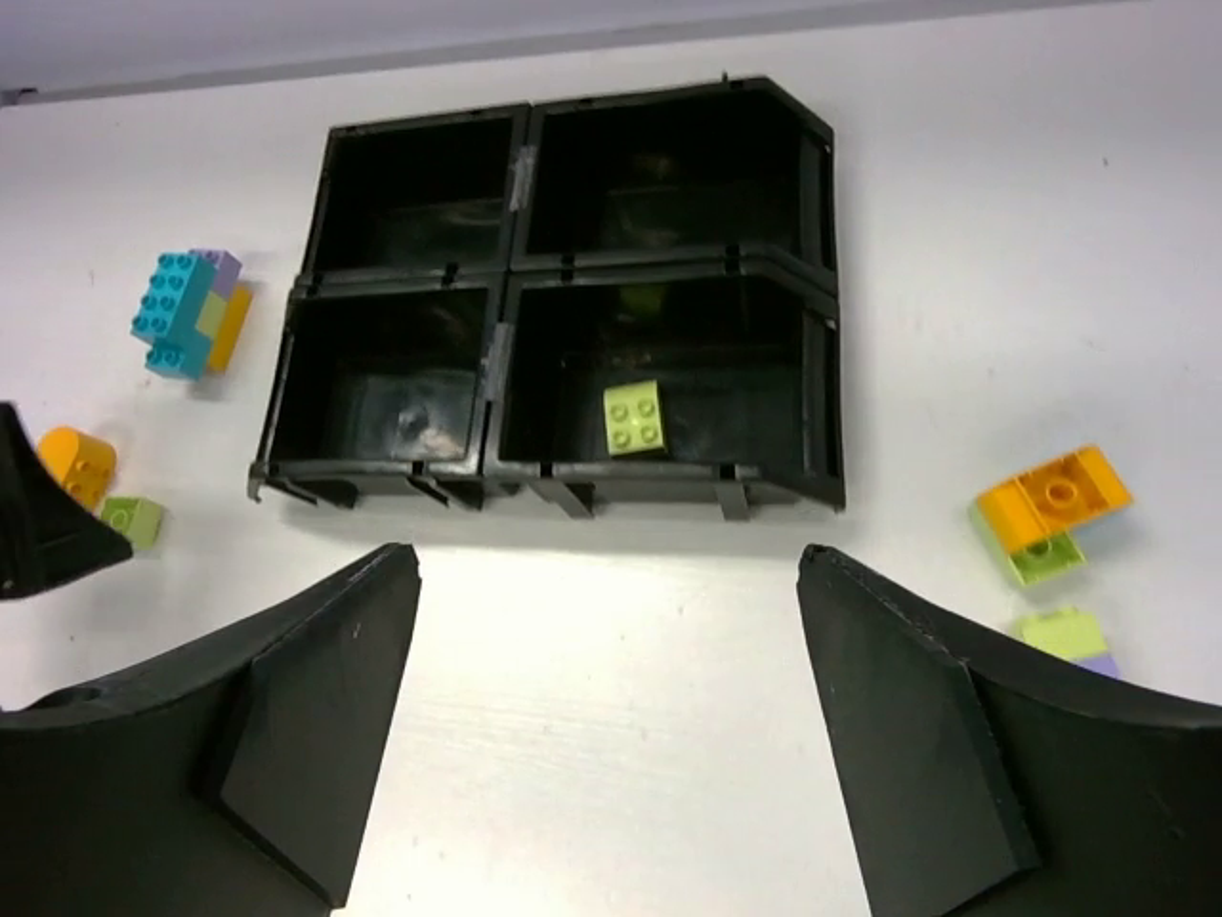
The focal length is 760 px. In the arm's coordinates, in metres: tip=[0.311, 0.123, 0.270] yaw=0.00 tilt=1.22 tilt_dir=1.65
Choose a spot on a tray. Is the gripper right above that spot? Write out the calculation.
Tray: at (821, 287)
Going straight down, the gripper lands at: (730, 668)
Offset right in the picture ≈ 0.066 m
Offset up in the picture ≈ 0.197 m
Picture right, in the arm's axes = (cos(yaw), sin(yaw)) = (cos(0.00), sin(0.00)) = (1.000, 0.000)
Picture up, in the arm's axes = (-sin(yaw), cos(yaw)) = (0.000, 1.000)
Move = offset right × picture right + offset up × picture up = 0.066 × (1.000, 0.000) + 0.197 × (0.000, 1.000) = (0.066, 0.197) m
Target = tip + move = (0.311, 0.123) + (0.066, 0.197) = (0.377, 0.320) m
Distance to move = √(0.066² + 0.197²) = 0.208 m
Lined up (within 0.02 m)? 0.208 ≥ 0.02, so no
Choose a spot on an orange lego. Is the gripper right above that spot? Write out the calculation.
Orange lego: at (1054, 493)
Going straight down, the gripper lands at: (730, 668)
Offset right in the picture ≈ 0.163 m
Offset up in the picture ≈ 0.074 m
Picture right, in the arm's axes = (cos(yaw), sin(yaw)) = (cos(0.00), sin(0.00)) = (1.000, 0.000)
Picture up, in the arm's axes = (-sin(yaw), cos(yaw)) = (0.000, 1.000)
Move = offset right × picture right + offset up × picture up = 0.163 × (1.000, 0.000) + 0.074 × (0.000, 1.000) = (0.163, 0.074) m
Target = tip + move = (0.311, 0.123) + (0.163, 0.074) = (0.474, 0.197) m
Distance to move = √(0.163² + 0.074²) = 0.179 m
Lined up (within 0.02 m)? 0.179 ≥ 0.02, so no
